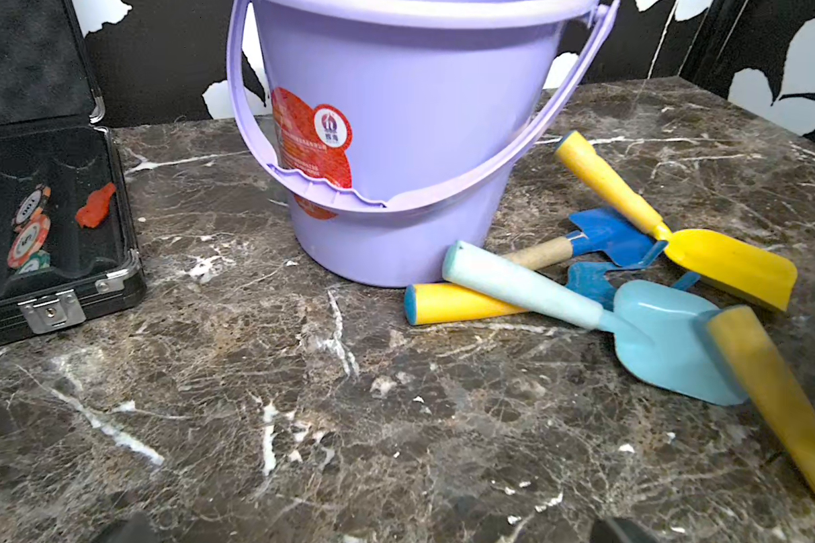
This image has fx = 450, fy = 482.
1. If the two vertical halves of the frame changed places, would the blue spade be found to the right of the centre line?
No
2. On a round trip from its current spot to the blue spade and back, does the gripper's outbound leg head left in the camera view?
No
